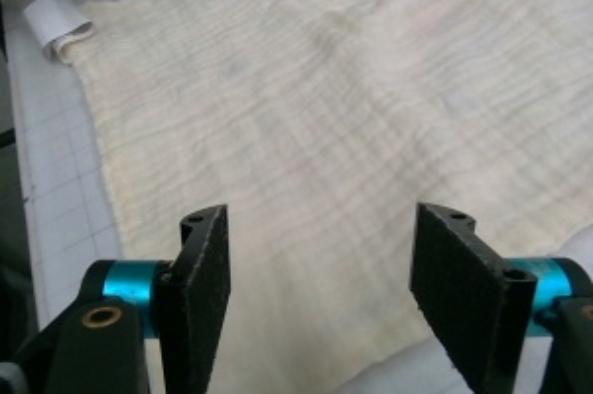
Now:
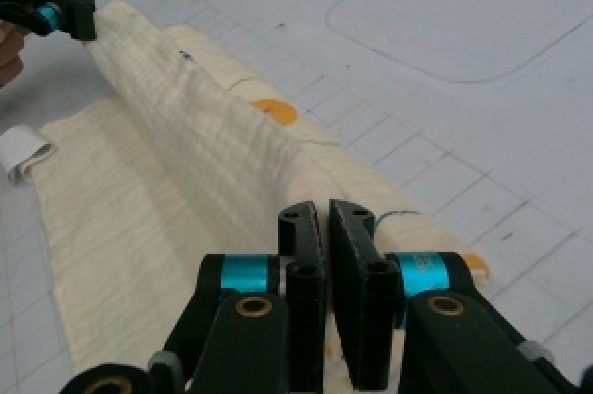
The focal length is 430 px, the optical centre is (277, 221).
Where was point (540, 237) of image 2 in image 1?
out of view
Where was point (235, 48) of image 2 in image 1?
out of view
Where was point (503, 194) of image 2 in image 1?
out of view
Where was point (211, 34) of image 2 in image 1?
out of view
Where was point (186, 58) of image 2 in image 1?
out of view
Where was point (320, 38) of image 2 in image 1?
out of view
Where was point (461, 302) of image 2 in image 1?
on the gripper
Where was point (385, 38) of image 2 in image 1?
out of view
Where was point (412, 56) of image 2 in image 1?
out of view
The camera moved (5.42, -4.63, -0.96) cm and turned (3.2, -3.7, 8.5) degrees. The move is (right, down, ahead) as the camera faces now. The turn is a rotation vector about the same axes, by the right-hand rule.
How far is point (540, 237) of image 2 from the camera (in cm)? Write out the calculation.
Match in image 1: out of view, so can't triangulate
Estimated depth ≈ 14.9 cm
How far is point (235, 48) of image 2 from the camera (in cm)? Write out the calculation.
Match in image 1: out of view, so can't triangulate
Estimated depth ≈ 30.5 cm
